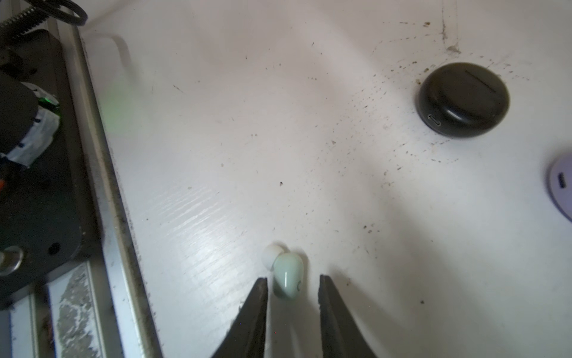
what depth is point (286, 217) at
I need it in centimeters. 12.0 cm
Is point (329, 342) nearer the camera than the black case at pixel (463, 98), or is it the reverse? Point (329, 342)
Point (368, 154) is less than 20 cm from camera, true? Yes
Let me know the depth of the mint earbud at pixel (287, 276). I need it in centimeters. 10.1 cm
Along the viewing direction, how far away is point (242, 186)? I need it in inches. 5.0 in
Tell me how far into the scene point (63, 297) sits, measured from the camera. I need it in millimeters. 107 mm
